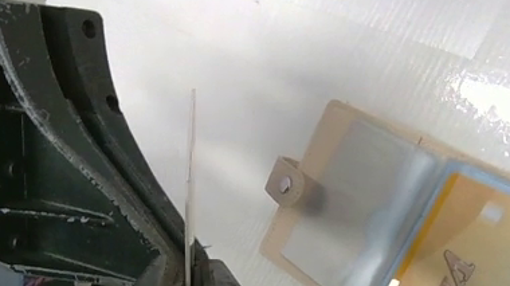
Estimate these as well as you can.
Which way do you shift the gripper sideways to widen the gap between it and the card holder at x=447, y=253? left
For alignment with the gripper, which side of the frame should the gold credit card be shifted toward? left
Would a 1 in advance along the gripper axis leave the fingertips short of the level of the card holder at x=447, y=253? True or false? True
